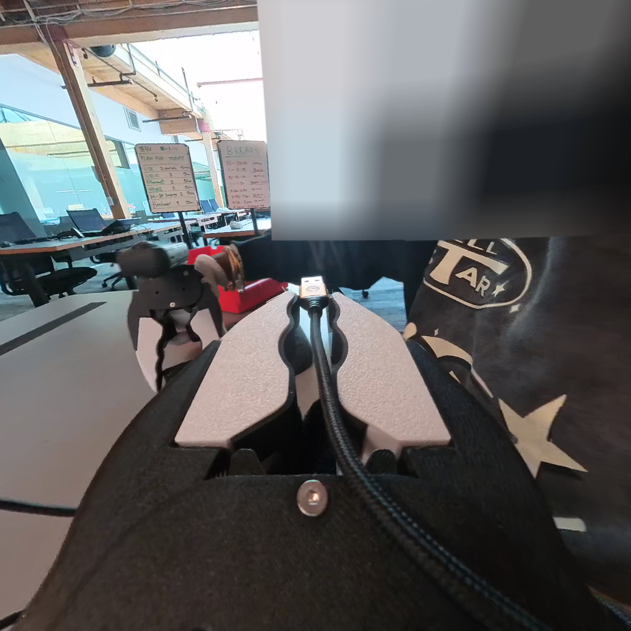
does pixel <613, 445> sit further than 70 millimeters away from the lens yes
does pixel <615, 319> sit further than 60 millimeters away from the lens yes
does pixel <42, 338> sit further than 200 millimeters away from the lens yes
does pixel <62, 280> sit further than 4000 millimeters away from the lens no
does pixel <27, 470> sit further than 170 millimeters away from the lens yes
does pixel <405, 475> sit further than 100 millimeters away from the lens no
